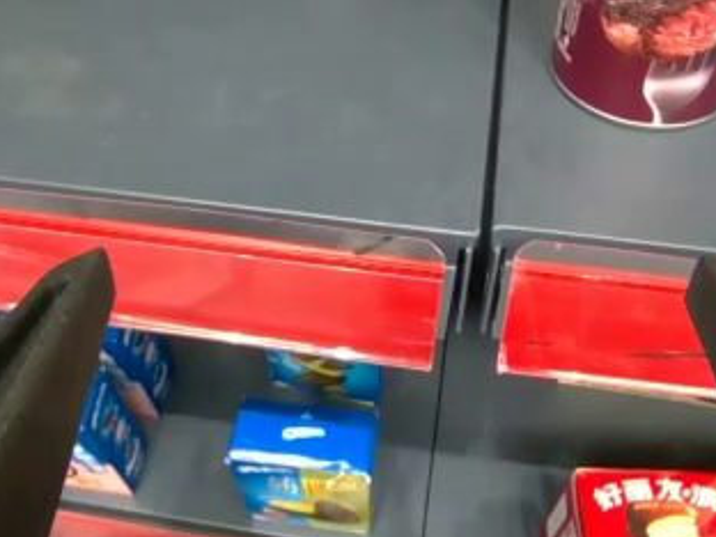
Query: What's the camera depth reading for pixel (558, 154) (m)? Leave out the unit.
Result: 0.261
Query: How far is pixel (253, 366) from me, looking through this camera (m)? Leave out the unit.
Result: 0.689
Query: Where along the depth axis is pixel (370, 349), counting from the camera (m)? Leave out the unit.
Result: 0.260
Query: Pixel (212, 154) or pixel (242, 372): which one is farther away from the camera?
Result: pixel (242, 372)
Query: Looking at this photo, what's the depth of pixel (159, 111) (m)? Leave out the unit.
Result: 0.279
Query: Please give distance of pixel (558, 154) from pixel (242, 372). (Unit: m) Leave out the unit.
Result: 0.480
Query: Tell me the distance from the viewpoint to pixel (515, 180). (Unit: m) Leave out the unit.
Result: 0.254
